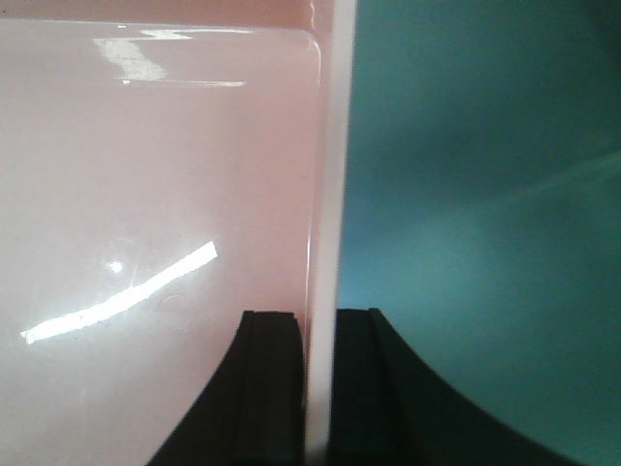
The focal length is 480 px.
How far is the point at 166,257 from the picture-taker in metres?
0.186

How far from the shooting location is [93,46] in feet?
0.596

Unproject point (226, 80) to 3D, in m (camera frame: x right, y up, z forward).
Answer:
(-0.032, 0.053, 0.184)

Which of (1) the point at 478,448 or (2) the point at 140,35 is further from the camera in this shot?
(2) the point at 140,35

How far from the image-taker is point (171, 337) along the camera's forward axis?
0.608 ft

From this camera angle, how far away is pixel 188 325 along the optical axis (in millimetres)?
185

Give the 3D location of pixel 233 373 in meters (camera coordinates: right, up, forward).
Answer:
(-0.014, -0.028, 0.086)

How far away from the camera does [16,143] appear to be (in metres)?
0.181

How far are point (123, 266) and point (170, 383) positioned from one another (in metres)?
0.048

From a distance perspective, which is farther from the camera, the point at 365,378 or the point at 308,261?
the point at 308,261

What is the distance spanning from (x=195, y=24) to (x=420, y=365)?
0.138 meters

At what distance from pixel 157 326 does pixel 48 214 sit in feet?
0.195

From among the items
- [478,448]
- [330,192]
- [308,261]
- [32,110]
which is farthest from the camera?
[32,110]

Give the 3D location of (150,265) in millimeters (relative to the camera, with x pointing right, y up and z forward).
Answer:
(-61, -19, 186)

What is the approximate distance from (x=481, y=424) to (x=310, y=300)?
91 mm

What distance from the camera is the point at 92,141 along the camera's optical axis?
0.188 m

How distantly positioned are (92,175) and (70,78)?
0.125 ft

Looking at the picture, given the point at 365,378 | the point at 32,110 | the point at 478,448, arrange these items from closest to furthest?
1. the point at 478,448
2. the point at 365,378
3. the point at 32,110

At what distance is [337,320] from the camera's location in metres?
0.099

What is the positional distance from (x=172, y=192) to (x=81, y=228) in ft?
0.120

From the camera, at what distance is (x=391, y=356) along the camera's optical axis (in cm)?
8.8

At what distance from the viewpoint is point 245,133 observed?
7.32 inches
